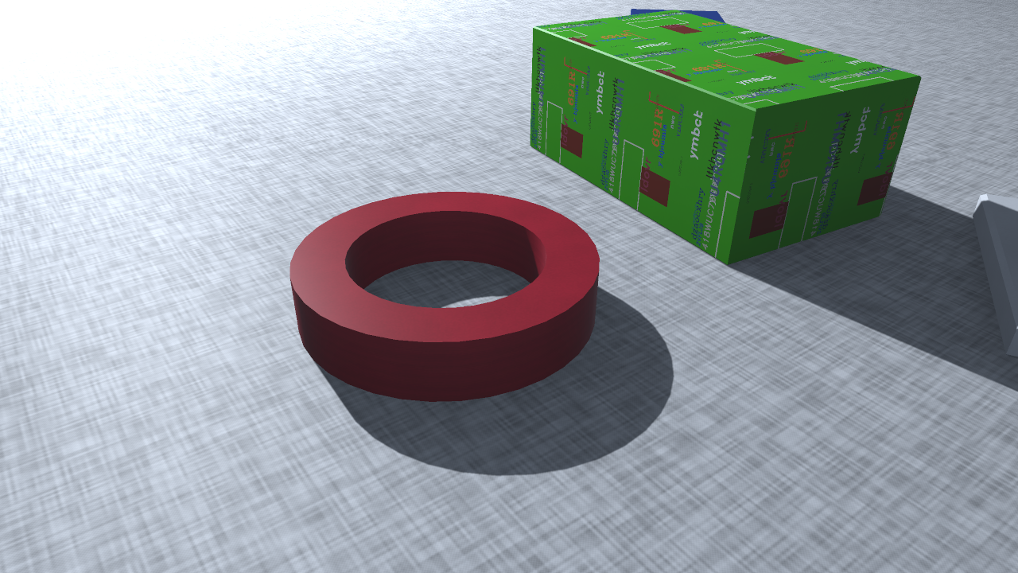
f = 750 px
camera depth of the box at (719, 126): 31.0 cm
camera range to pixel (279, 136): 46.0 cm
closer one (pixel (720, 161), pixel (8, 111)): pixel (720, 161)
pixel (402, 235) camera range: 31.5 cm
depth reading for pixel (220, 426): 23.6 cm
